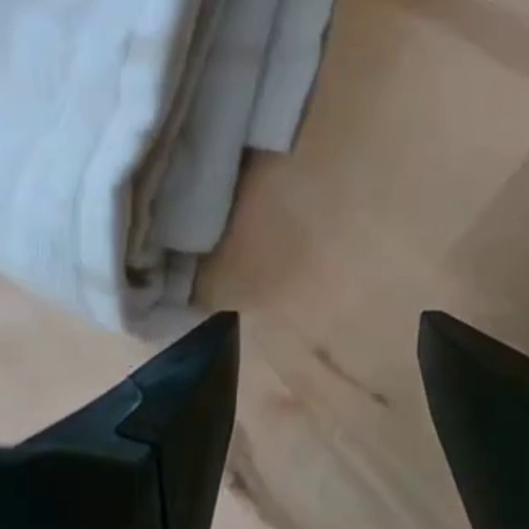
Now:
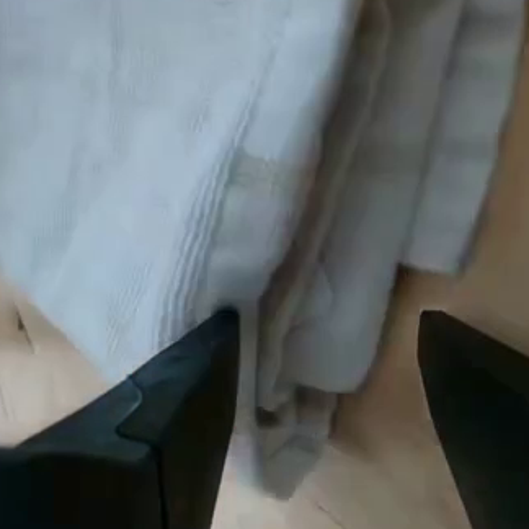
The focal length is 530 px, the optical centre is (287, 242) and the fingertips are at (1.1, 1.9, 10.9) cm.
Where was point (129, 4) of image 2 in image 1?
out of view
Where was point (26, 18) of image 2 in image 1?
out of view
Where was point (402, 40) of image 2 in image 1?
out of view
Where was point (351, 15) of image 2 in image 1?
out of view
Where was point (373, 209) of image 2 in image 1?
[223, 95]
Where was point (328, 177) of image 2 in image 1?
[192, 63]
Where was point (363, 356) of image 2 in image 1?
[217, 223]
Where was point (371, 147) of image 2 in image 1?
[222, 44]
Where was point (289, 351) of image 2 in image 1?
[156, 217]
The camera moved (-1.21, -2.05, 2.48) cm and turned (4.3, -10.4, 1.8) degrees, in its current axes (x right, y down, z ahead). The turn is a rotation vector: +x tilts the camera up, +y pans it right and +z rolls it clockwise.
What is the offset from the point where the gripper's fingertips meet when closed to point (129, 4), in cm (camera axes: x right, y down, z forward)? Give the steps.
In image 1: out of view, so can't triangulate
Depth by eye: about 14.2 cm
Right of the camera = (x - centre x) * depth / focal length = (129 - 287) * 14.2 / 530 = -4.2 cm
Down from the camera = (y - centre y) * depth / focal length = (4 - 242) * 14.2 / 530 = -6.4 cm
From the fingertips = (right, down, depth) - fingertips = (-4.2, -6.4, 14.2) - (1.1, 1.9, 10.9) = (-5.3, -8.3, 3.3) cm
Is that point where the fingertips would close? no
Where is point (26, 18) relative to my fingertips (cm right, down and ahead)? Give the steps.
In image 1: out of view, so can't triangulate
Depth by eye: about 17.3 cm
Right of the camera = (x - centre x) * depth / focal length = (26 - 287) * 17.3 / 530 = -8.5 cm
Down from the camera = (y - centre y) * depth / focal length = (18 - 242) * 17.3 / 530 = -7.3 cm
From the fingertips = (right, down, depth) - fingertips = (-8.5, -7.3, 17.3) - (1.1, 1.9, 10.9) = (-9.6, -9.2, 6.4) cm
Is that point where the fingertips would close? no
